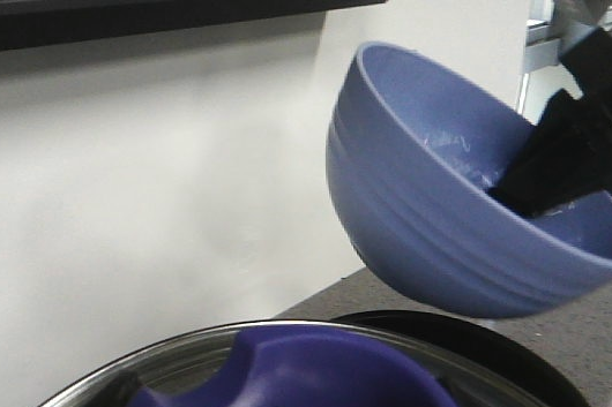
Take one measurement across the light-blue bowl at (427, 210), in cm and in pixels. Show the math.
Physical size ≈ 12.7 cm
Edges: (332, 119), (590, 290)
Apparent size = √((590 - 332)² + (290 - 119)²) = 310 px
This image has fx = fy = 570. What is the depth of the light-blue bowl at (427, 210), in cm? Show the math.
Distance from the camera = focal length × physical size / apparent size = 570 × 12.7 / 310 = 23.4 cm
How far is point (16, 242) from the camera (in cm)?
38.7
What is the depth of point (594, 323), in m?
0.586
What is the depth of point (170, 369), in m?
0.227
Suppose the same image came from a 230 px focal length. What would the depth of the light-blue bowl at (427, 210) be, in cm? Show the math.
Distance from the camera = focal length × physical size / apparent size = 230 × 12.7 / 310 = 9.4 cm
